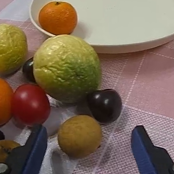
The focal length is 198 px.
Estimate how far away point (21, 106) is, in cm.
13.2
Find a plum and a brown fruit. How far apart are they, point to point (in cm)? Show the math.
Plum: at (105, 106), depth ≈ 12.7 cm
Brown fruit: at (80, 140), depth ≈ 11.2 cm
Gap in the image plane ≈ 2.4 cm
Depth gap = 12.7 - 11.2 = 1.5 cm
Total distance = sqrt(gap in the image plane^2 + depth gap^2) = sqrt(2.4^2 + 1.5^2) = 2.8 cm
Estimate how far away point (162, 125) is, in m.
0.132
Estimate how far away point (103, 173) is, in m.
0.119
